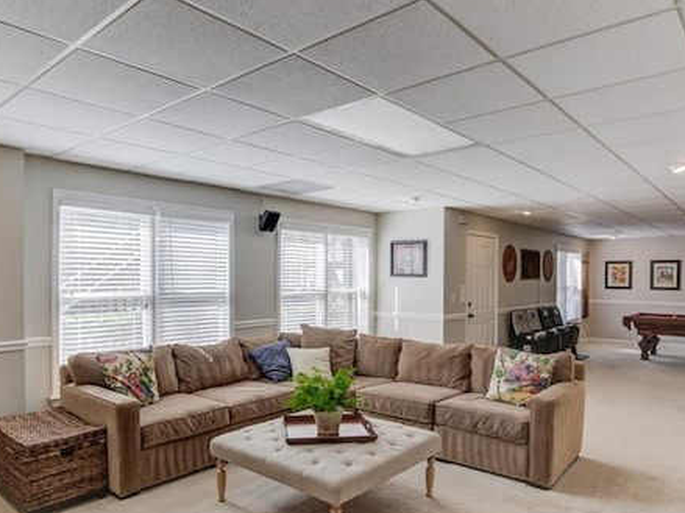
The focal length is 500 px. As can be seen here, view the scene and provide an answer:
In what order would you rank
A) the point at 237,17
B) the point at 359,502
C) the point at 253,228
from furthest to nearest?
the point at 253,228 > the point at 359,502 > the point at 237,17

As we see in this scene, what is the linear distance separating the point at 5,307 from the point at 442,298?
15.1ft

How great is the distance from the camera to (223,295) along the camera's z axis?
5304 mm

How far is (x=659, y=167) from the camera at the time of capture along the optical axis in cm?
395

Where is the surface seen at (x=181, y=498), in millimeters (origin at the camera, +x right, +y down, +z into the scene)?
(-1030, 1562, 3169)

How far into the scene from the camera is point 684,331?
25.4 ft

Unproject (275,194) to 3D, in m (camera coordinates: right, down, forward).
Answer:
(-0.74, -0.69, 5.68)

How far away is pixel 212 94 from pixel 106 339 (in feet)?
8.96

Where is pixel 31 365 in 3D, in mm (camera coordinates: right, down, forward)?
(-2435, 867, 3984)

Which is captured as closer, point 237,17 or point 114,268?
point 237,17

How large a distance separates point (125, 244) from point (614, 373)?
6833mm

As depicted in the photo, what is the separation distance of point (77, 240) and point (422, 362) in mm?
3159

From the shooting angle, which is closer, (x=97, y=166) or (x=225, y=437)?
(x=225, y=437)

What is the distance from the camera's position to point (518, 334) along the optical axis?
7737 millimetres

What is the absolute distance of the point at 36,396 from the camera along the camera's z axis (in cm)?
401

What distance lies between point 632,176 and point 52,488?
499 centimetres

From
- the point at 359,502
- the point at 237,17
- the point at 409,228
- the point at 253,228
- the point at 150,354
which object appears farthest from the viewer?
the point at 409,228

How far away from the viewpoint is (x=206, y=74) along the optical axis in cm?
238

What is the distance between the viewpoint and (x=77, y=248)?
14.0 ft

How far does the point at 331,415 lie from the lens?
3019 millimetres

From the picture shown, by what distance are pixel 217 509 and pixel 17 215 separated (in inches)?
101

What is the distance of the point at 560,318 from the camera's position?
363 inches

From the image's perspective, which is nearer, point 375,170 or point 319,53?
point 319,53
